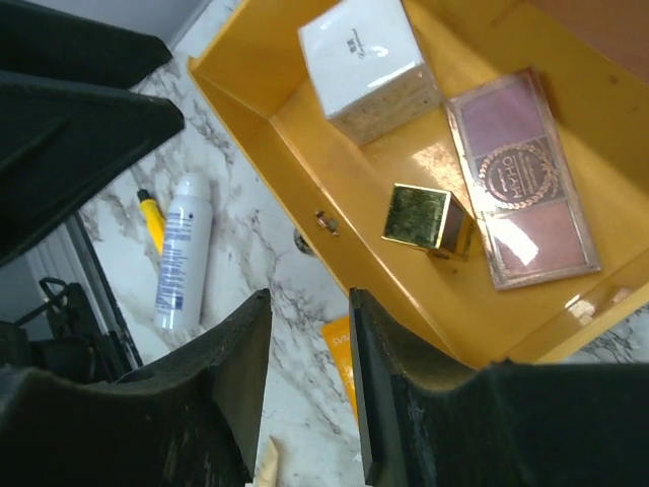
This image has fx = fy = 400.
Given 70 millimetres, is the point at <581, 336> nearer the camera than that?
no
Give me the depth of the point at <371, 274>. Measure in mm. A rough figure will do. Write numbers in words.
two hundred eight millimetres
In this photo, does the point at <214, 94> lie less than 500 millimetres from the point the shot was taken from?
yes
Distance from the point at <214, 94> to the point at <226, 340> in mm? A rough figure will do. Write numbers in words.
one hundred sixty-six millimetres
